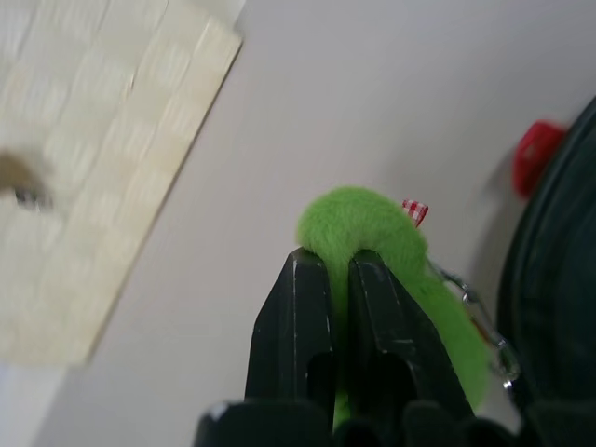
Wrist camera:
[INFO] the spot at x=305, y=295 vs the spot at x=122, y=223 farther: the spot at x=122, y=223
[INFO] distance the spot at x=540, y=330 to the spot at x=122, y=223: 0.29 meters
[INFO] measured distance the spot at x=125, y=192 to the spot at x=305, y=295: 0.26 meters
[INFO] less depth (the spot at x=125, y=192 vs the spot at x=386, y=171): the spot at x=386, y=171
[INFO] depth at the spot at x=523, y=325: 0.11 meters
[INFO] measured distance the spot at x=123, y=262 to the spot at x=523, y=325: 0.30 meters
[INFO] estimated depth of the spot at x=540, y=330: 0.11 meters
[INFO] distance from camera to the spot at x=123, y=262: 0.32 meters
